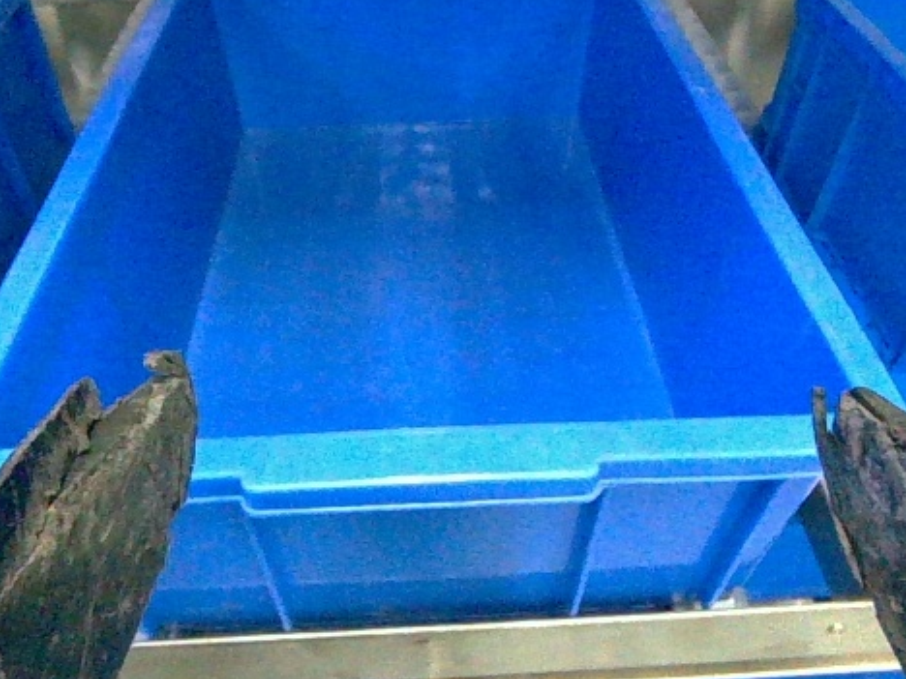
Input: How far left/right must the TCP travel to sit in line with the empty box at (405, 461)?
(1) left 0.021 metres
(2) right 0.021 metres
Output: 1
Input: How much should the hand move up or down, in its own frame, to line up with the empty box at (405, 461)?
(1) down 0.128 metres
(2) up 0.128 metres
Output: 1
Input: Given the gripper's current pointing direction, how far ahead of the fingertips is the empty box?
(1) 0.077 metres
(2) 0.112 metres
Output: 2
